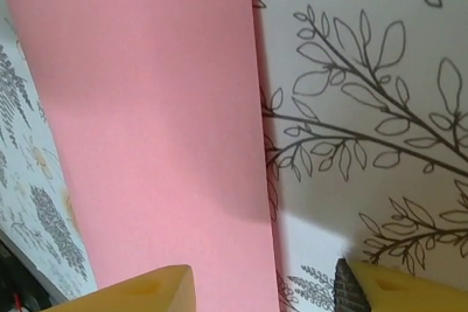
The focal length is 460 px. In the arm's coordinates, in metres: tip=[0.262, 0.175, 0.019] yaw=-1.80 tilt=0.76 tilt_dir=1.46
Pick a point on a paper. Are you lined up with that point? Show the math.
Paper: at (131, 63)
Spot straight below the gripper: (304, 250)
Offset right in the picture ≈ -0.056 m
Offset up in the picture ≈ 0.029 m
Picture right, in the arm's axes = (cos(yaw), sin(yaw)) = (cos(-1.80), sin(-1.80)) = (-0.227, -0.974)
Picture up, in the arm's axes = (-sin(yaw), cos(yaw)) = (0.974, -0.227)
Move = offset right × picture right + offset up × picture up = -0.056 × (-0.227, -0.974) + 0.029 × (0.974, -0.227) = (0.041, 0.048) m
Goal = tip + move = (0.262, 0.175) + (0.041, 0.048) = (0.303, 0.223) m
Length of the move = √(0.041² + 0.048²) = 0.063 m
Lined up (within 0.02 m)? 0.063 ≥ 0.02, so no
